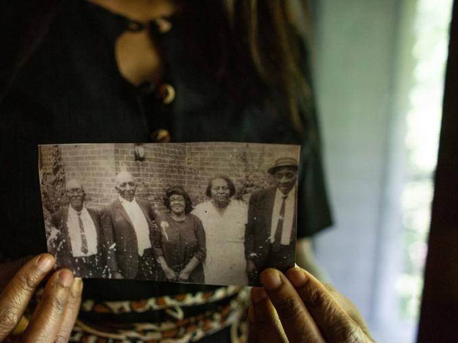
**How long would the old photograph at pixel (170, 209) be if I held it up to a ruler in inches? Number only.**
6.3

